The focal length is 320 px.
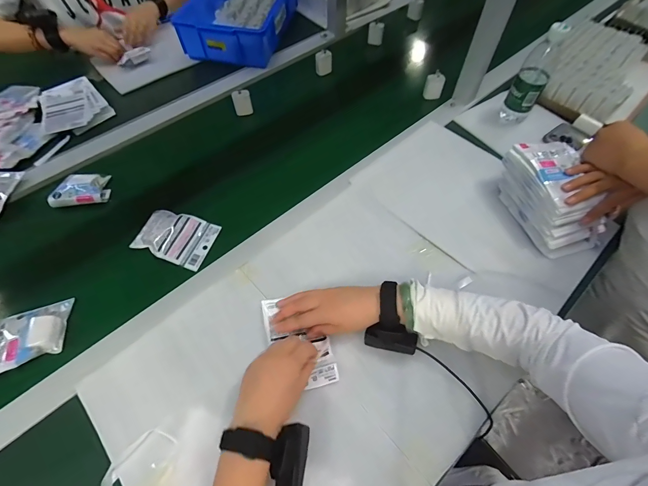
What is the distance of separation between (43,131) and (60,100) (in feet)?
0.330

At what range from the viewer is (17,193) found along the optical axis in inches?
24.37

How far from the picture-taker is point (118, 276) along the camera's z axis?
54.5 centimetres

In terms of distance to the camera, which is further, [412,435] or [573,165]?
[573,165]

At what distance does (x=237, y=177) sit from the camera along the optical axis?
82.6cm

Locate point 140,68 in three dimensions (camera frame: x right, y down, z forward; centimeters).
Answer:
(-49.1, -46.8, 84.5)

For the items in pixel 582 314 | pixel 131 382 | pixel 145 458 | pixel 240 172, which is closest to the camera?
pixel 145 458

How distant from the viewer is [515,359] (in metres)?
0.381

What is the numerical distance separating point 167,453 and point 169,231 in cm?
34.6

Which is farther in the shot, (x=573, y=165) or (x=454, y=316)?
(x=573, y=165)

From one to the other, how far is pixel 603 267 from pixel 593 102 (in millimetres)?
412

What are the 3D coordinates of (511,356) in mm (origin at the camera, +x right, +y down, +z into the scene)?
(224, 136, 377)

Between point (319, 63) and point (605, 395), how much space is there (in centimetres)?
86.3

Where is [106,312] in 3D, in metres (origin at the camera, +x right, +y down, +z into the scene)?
(-0.354, 0.114, 0.514)

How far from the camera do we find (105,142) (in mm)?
704

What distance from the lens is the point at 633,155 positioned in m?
0.489

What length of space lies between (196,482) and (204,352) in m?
0.156

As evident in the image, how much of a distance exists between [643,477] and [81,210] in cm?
89.2

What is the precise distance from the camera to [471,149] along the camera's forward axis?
64.8 centimetres

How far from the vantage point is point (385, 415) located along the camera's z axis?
0.419 m

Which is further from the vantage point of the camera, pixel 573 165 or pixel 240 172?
pixel 240 172

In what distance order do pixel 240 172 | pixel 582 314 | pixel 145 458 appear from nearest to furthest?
pixel 145 458
pixel 582 314
pixel 240 172

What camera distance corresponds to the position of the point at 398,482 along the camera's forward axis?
38.5 cm
